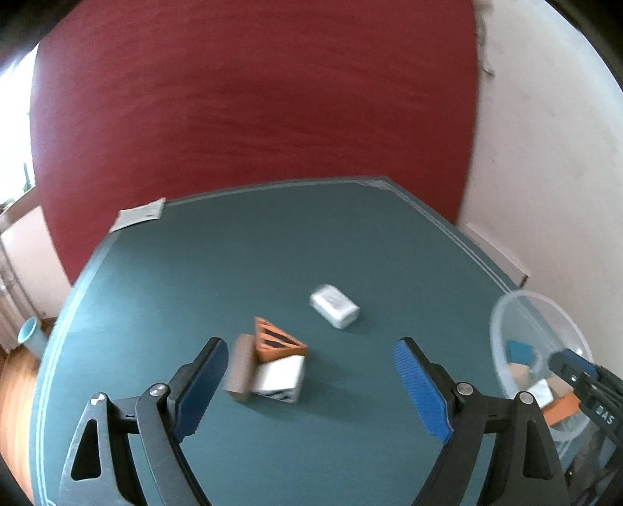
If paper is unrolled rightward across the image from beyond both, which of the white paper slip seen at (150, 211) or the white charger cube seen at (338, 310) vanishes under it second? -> the white charger cube
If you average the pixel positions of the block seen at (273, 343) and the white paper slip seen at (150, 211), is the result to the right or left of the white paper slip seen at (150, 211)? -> right
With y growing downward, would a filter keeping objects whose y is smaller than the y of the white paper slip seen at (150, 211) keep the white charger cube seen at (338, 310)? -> no
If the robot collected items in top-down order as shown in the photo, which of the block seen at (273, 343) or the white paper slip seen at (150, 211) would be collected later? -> the block
